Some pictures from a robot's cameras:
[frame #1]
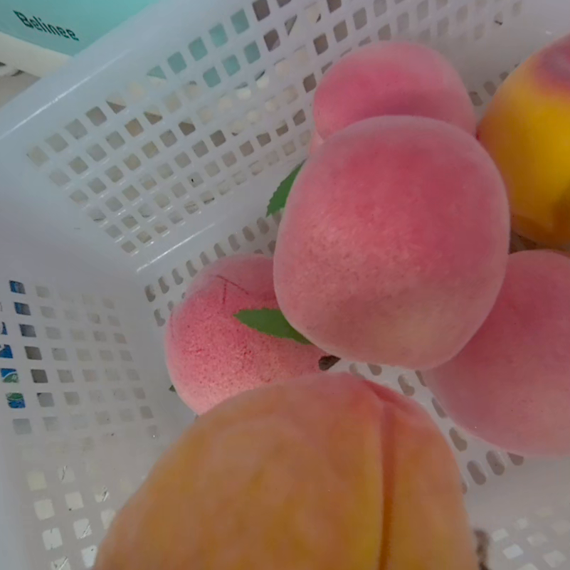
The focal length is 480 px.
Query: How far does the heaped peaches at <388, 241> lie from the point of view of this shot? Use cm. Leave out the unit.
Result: 13.4
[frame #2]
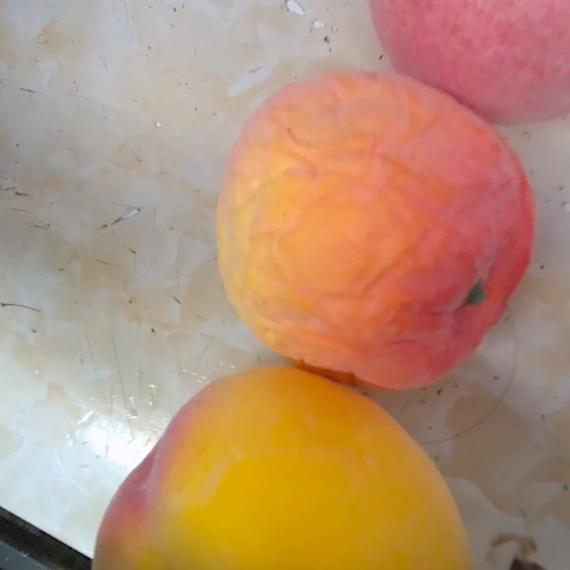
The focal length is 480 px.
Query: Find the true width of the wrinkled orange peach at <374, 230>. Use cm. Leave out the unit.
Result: 7.1
